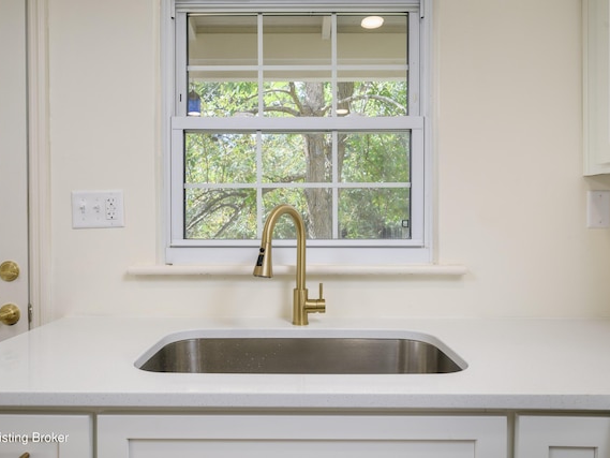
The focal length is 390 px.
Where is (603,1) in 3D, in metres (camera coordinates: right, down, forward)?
(0.88, -0.67, 1.19)

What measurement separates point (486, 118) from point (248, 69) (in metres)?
0.82

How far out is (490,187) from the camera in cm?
131

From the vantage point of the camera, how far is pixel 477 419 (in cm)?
73

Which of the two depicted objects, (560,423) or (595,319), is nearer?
(560,423)

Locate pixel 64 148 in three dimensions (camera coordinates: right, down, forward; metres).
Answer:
(-0.79, -0.27, 1.28)

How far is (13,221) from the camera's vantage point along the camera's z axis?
4.13 feet

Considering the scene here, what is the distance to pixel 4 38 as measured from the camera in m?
1.25

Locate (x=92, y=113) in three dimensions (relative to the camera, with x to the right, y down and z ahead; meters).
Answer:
(-0.70, -0.38, 1.27)

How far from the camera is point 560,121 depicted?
1.31 m

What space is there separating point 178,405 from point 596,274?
134 cm

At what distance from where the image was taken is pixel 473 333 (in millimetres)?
1126

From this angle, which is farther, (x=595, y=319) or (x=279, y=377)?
(x=595, y=319)

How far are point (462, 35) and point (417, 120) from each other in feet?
0.98

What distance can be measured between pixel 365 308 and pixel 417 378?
533 mm

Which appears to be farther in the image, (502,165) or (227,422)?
(502,165)

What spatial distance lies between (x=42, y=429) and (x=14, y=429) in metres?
0.05

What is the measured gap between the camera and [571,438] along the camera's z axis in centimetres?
72

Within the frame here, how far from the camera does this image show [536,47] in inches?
51.4

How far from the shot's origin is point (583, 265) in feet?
4.30

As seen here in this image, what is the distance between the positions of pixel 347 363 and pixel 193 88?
3.49 feet
